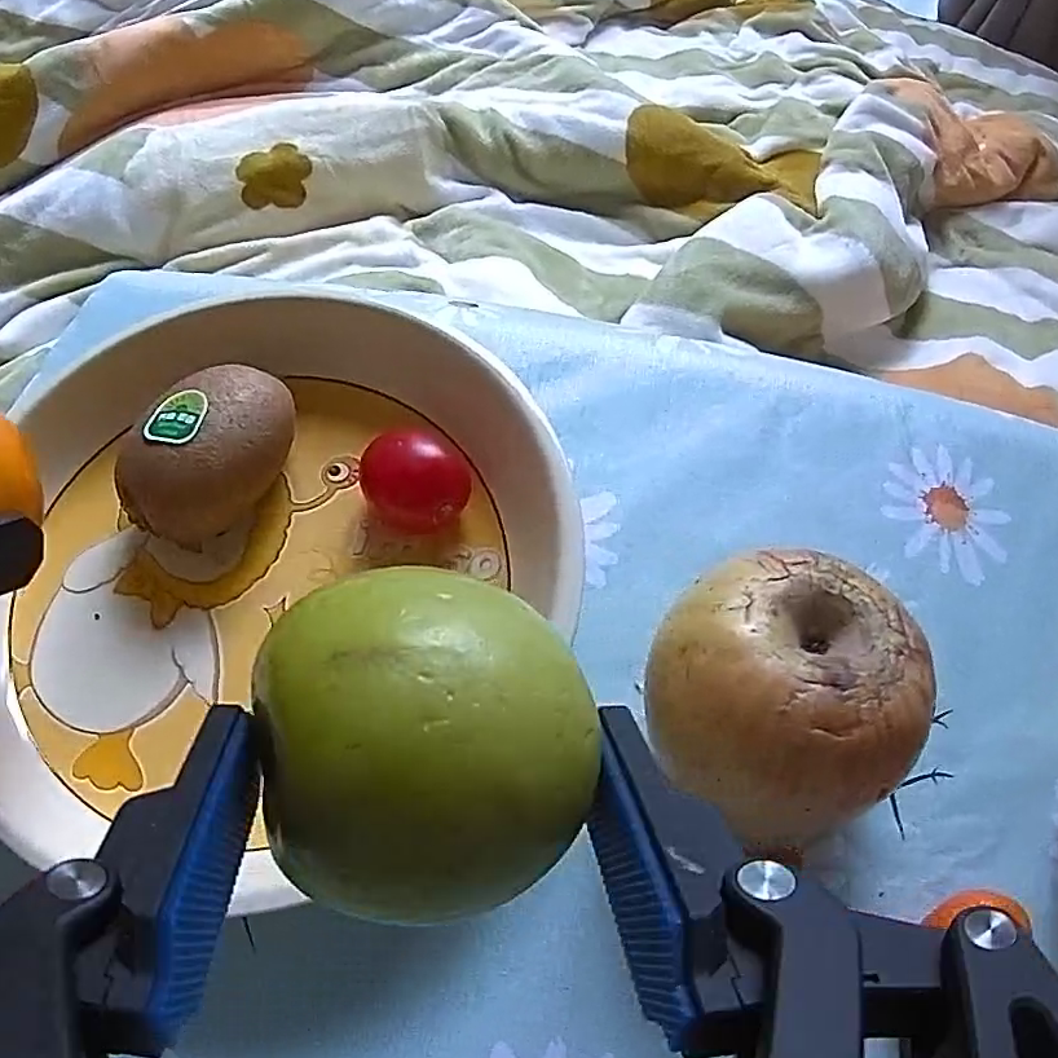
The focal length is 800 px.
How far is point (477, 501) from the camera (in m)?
0.243
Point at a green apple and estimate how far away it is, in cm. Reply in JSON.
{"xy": [426, 745], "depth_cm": 9.4}
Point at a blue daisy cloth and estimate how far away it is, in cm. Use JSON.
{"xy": [865, 474], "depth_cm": 24.3}
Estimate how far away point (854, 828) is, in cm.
18.6
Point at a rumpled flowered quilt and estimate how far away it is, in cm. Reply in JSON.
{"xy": [477, 163], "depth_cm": 61.7}
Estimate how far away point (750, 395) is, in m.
0.266
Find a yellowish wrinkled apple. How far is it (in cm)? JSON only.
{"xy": [794, 693], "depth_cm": 14.9}
